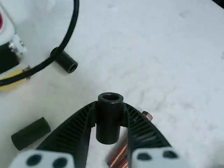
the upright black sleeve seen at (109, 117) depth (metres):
0.124
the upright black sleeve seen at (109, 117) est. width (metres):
0.022
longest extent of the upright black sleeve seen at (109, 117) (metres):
0.043
